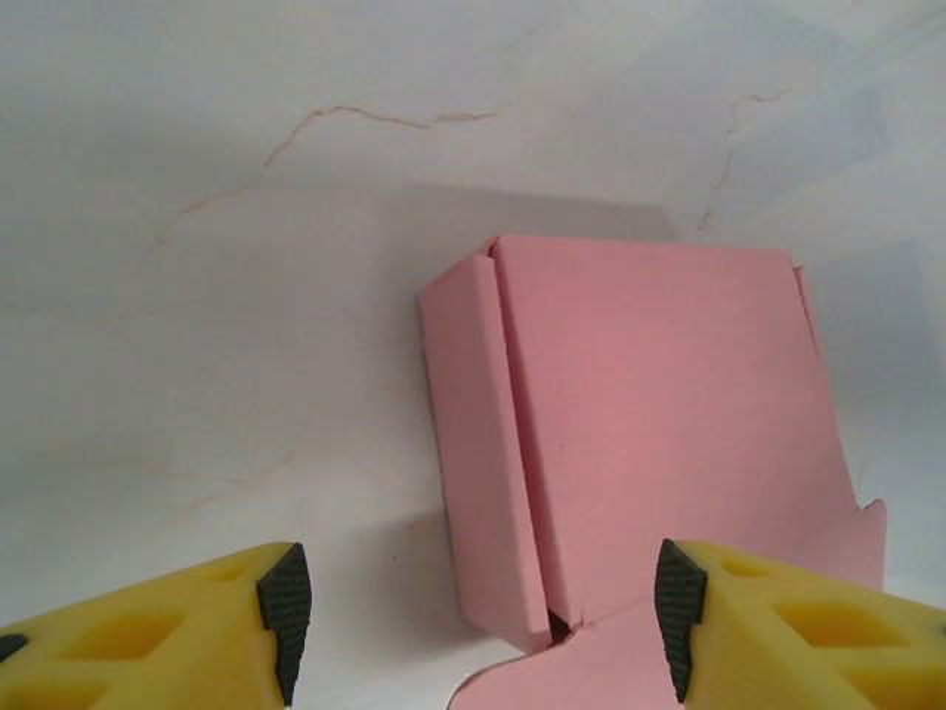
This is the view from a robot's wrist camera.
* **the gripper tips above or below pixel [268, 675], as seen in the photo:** above
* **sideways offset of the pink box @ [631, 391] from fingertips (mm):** right by 43
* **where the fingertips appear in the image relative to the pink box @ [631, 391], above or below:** below
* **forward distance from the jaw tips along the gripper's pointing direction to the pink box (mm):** 76
